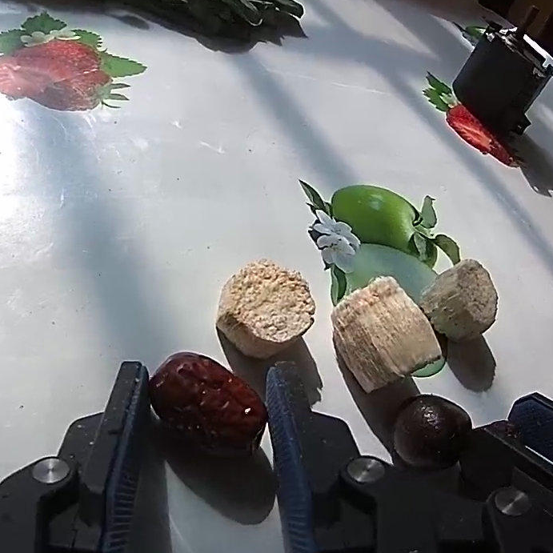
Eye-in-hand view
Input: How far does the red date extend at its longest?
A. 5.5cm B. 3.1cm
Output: B
